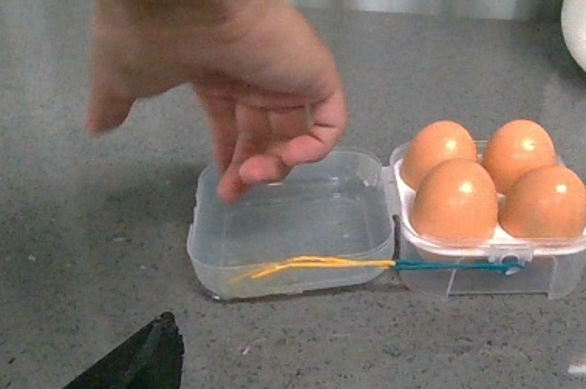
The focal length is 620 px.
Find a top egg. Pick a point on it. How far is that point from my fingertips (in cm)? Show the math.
Where the fingertips would meet: pixel (432, 337), depth ≈ 10.2 cm
Top egg: pixel (446, 139), depth ≈ 33.3 cm
Ahead = object depth − fingertip depth = 33.3 − 10.2 = 23.1 cm
Right of the fingertips ≈ 2.8 cm
Down from the fingertips ≈ -5.8 cm
Straight-line distance = √(ahead² + right² + down²) = √(23.1² + 2.8² + (-5.8)²) = 24.0 cm
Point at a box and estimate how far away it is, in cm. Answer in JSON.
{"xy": [336, 206], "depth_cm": 37.9}
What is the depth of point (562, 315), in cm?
30.6
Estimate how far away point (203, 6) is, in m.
0.203
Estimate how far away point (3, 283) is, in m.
0.307
